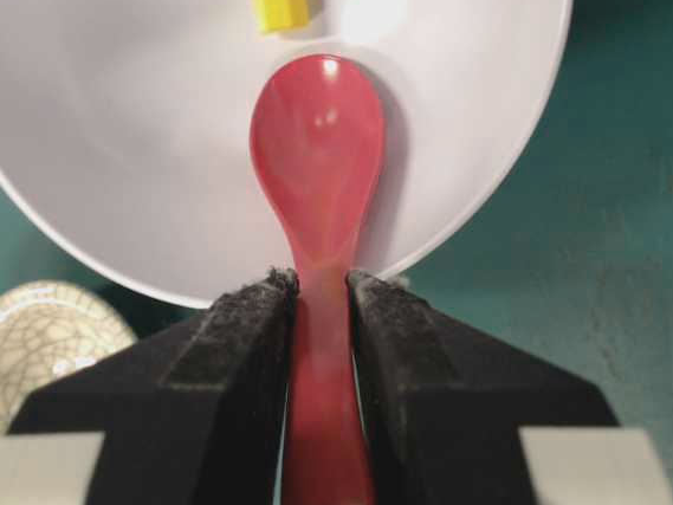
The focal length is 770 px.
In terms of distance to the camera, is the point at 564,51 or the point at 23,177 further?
the point at 564,51

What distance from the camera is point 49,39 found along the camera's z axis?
217mm

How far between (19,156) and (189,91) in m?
0.057

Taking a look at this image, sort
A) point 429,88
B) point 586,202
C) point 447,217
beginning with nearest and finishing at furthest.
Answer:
1. point 447,217
2. point 429,88
3. point 586,202

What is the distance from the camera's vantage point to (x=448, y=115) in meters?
0.203

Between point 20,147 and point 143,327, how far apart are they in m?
0.087

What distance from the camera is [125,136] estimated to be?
22.8 centimetres

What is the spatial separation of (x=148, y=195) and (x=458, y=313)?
108mm

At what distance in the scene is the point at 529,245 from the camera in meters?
0.249

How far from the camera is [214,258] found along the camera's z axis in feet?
0.699

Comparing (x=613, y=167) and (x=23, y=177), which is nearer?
(x=23, y=177)

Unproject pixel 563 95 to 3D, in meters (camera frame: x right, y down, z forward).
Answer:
(0.070, -0.048, 0.237)

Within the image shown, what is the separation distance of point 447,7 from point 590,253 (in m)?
0.092

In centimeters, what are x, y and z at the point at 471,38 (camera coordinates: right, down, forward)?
(3.5, -5.6, 20.1)

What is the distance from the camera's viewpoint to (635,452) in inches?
2.90

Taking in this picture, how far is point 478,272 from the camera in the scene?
0.253 meters

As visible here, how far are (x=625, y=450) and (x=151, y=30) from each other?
20.1cm

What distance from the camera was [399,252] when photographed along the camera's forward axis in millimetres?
188

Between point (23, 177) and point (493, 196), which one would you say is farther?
point (493, 196)

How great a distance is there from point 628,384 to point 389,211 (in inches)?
4.41

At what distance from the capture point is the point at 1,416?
264mm

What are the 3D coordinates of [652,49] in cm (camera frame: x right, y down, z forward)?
(9.5, -6.1, 23.1)

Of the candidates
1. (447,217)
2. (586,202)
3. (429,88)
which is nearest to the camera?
(447,217)
